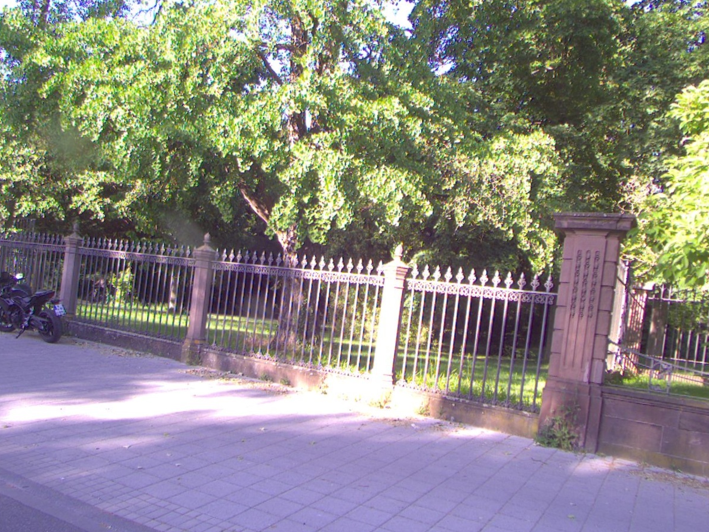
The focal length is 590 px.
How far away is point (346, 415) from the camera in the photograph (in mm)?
7533

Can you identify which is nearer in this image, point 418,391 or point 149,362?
point 418,391

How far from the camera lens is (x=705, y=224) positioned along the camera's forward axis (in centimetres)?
543

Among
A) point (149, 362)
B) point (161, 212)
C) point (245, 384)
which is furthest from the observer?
point (161, 212)

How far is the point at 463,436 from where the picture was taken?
708 cm

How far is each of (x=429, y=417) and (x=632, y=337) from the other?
321 inches

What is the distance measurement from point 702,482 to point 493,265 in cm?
1671

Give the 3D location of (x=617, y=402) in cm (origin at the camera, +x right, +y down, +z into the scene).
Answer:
(307, 154, 693)

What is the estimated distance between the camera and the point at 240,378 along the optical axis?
30.5ft

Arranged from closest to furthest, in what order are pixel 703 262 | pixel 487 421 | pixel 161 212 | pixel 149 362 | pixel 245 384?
pixel 703 262, pixel 487 421, pixel 245 384, pixel 149 362, pixel 161 212

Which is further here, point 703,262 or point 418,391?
point 418,391

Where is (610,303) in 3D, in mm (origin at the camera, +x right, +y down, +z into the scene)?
(2993, 428, 7040)

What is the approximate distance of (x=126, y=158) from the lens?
9.98 metres

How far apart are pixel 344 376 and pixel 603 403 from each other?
3530mm

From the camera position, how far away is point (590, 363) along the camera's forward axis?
702 cm

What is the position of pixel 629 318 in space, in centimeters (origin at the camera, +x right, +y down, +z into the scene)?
(635, 119, 1392)

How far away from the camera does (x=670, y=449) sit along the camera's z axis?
6.63 m

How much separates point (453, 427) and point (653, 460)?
2.25 metres

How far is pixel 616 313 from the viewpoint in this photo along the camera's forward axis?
291 inches

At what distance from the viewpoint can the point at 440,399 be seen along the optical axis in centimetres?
793

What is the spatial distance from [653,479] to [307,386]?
4779 millimetres

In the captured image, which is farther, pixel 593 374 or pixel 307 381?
pixel 307 381

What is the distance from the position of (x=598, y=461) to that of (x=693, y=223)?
8.67ft
